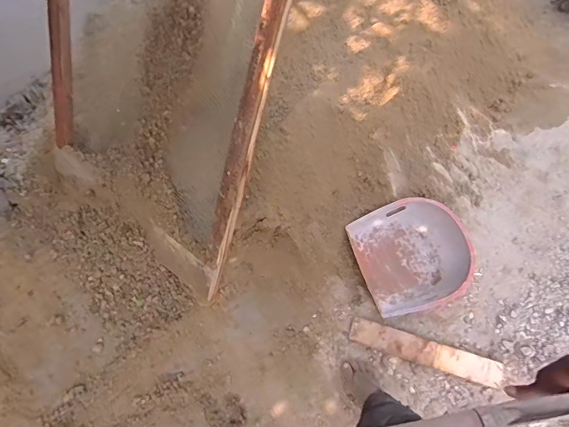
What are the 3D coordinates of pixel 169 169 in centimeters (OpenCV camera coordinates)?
(-41.1, -15.6, 143.6)

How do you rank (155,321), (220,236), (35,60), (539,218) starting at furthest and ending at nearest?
(35,60) → (539,218) → (155,321) → (220,236)

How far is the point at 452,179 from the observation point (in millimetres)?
1685

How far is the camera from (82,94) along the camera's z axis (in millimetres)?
1807

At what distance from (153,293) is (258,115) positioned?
84.8cm

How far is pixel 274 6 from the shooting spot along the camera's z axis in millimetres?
896

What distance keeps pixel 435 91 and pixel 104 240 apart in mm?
1499

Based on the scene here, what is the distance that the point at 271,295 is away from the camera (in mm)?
1520

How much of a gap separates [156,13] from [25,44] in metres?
0.99

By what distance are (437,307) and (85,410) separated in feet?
4.21

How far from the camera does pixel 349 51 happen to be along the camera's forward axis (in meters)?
1.68

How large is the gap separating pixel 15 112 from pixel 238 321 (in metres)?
1.48

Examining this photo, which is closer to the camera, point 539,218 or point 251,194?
point 251,194

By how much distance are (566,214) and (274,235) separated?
1207 millimetres

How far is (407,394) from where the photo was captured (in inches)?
54.81

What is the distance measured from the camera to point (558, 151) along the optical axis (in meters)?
1.80

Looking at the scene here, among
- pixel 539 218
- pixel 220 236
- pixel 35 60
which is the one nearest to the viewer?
pixel 220 236

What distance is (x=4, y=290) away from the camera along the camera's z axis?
1.50m

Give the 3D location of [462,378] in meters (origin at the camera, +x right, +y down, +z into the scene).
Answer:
(0.623, 0.577, 1.399)

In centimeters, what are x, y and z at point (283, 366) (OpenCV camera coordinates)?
(-0.5, 55.3, 144.6)

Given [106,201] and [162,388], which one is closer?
[162,388]

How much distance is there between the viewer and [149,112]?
1.35 meters

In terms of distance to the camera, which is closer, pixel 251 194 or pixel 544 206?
pixel 251 194
